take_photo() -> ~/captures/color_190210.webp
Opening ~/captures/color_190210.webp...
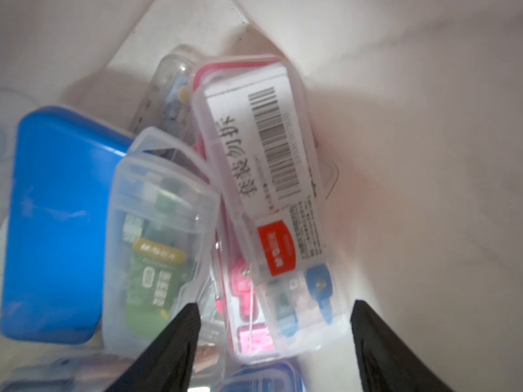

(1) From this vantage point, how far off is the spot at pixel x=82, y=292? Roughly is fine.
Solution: Somewhere near 5 inches.
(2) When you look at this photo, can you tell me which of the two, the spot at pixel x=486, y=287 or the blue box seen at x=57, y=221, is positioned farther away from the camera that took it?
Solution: Farther: the spot at pixel x=486, y=287
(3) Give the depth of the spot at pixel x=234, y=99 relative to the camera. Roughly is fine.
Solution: Estimated at 4 inches.
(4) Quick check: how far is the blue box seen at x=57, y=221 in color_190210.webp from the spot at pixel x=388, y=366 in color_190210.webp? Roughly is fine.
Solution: Approximately 6 inches.
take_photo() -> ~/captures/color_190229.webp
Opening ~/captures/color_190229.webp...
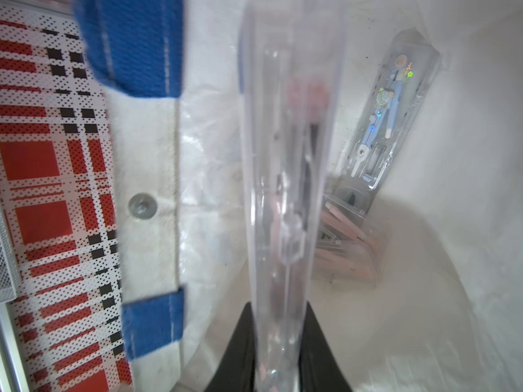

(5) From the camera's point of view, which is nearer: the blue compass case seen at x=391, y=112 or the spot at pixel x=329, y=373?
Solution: The spot at pixel x=329, y=373 is in front.
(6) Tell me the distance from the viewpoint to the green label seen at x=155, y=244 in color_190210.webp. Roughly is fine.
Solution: It's 4 inches away.
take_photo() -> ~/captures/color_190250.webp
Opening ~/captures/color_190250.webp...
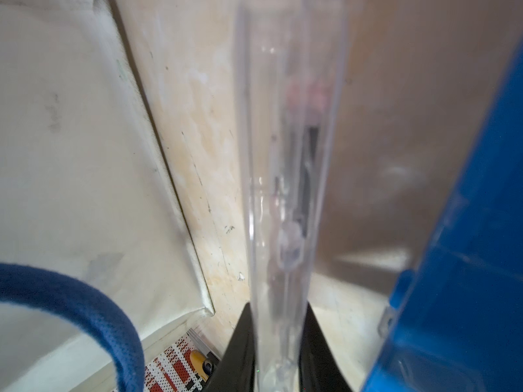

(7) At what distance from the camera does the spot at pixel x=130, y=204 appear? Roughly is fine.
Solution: It's about 6 inches away.
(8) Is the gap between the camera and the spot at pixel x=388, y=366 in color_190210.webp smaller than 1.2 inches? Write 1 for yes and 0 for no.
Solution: 0
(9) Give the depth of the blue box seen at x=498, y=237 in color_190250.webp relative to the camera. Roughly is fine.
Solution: Close to 2 inches.
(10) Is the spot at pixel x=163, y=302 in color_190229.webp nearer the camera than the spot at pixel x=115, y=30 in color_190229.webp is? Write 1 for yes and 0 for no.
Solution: 0
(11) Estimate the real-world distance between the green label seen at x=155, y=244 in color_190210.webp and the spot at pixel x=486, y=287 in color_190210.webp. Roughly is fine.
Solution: I'd say 8 inches.
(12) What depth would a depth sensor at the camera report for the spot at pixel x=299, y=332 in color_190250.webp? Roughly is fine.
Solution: It's roughly 3 inches from the lens.
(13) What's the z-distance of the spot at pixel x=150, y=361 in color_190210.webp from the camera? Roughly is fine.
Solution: The camera is 3 inches from the spot at pixel x=150, y=361 in color_190210.webp.
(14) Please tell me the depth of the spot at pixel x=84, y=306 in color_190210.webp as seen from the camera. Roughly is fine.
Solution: About 5 inches from the camera.
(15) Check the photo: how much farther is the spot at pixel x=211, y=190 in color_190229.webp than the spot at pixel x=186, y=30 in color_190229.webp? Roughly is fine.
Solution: It's 1 inch deeper.
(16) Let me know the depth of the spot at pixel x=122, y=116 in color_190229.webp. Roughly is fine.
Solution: 4 inches.
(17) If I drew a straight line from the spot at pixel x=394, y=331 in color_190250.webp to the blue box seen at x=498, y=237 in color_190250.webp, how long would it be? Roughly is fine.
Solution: ~2 inches
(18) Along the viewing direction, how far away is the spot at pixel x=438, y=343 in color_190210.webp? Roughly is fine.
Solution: It's roughly 6 inches from the lens.
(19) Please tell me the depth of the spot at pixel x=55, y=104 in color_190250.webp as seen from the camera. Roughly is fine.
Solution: The spot at pixel x=55, y=104 in color_190250.webp sits about 5 inches away.
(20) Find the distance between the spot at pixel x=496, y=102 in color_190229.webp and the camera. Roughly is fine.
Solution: It's roughly 7 inches from the lens.
